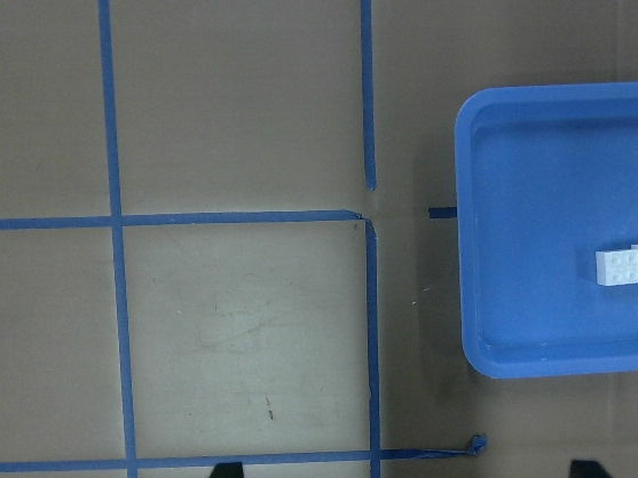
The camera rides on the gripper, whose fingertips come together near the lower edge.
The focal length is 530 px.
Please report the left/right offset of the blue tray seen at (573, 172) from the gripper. 18.2 cm to the right.
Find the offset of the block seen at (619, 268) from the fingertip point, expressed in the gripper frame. 22.1 cm to the right, 2.7 cm up, 34.7 cm forward.
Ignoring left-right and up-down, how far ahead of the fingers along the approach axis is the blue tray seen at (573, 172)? Roughly 36.8 cm.
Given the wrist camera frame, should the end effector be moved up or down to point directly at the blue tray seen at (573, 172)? Up.
